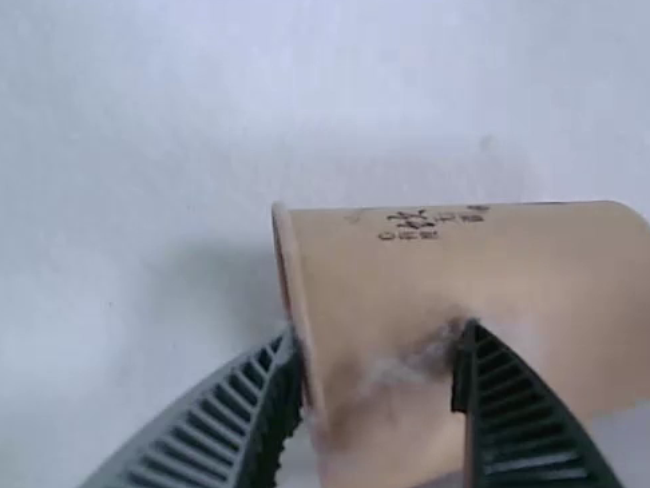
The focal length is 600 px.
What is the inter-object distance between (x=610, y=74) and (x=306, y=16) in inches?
3.54

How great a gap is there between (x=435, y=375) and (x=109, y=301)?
0.322ft

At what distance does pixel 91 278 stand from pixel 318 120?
8.0cm

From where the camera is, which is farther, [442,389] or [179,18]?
[179,18]

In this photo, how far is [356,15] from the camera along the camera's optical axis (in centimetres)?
17.5

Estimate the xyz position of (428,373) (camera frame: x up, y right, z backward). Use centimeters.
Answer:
(-2.7, 2.2, -12.7)

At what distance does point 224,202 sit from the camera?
176 mm

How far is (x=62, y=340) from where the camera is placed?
175mm

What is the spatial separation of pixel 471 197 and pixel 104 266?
0.108m

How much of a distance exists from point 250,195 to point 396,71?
2.20 inches

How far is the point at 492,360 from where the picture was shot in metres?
0.113

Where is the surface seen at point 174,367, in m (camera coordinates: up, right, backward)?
(-0.035, -0.043, -0.174)

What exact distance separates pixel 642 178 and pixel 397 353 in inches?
4.02

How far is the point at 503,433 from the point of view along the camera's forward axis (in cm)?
9.4

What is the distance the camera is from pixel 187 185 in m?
0.176

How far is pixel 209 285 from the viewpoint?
175 millimetres

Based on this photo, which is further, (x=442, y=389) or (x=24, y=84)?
(x=24, y=84)

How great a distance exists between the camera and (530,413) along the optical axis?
0.098 meters

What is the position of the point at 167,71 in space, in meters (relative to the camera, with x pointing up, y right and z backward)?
(0.050, -0.045, -0.176)

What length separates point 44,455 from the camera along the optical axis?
0.570ft
